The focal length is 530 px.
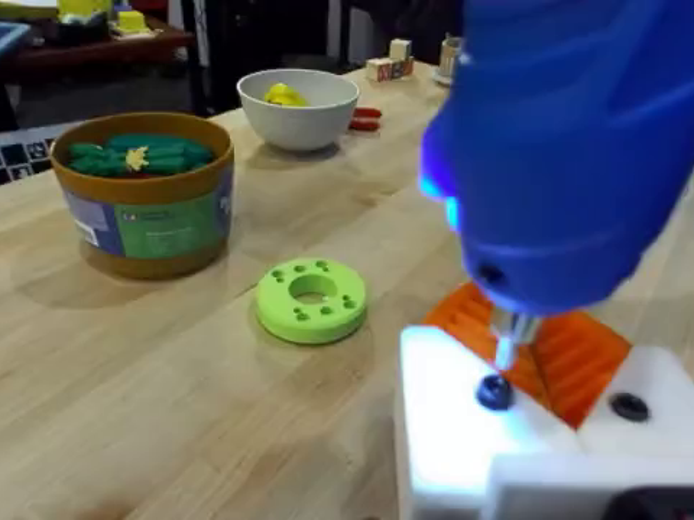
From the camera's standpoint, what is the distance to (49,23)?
1.39 meters

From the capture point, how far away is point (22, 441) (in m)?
0.32

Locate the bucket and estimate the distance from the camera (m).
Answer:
[146,194], 0.395 m

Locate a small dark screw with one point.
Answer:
[493,390]

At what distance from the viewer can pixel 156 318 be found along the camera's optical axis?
0.42m

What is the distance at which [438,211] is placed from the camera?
0.57 m

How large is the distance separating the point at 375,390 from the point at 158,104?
10.555ft

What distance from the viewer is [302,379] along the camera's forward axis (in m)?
0.37

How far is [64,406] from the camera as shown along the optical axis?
34.5cm

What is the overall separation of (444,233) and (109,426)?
348 mm

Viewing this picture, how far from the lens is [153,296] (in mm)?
437

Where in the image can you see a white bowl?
[297, 107]

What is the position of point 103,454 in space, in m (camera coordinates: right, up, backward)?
(-0.143, -0.115, -0.318)

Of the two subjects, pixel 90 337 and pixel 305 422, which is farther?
pixel 90 337

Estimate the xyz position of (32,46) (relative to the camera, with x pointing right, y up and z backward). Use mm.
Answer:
(-758, 516, -1323)

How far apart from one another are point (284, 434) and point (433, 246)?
254 millimetres

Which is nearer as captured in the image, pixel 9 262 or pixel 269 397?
pixel 269 397

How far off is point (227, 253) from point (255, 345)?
12.5 centimetres

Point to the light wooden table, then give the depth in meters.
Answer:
(93, 390), 0.356 meters

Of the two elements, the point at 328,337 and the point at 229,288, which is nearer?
the point at 328,337

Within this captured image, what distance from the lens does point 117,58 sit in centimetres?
140.6
